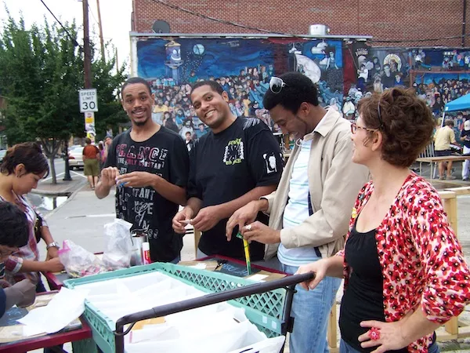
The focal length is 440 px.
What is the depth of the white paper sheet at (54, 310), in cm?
182.3
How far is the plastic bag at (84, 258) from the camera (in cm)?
252.7
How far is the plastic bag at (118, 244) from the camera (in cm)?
262.9
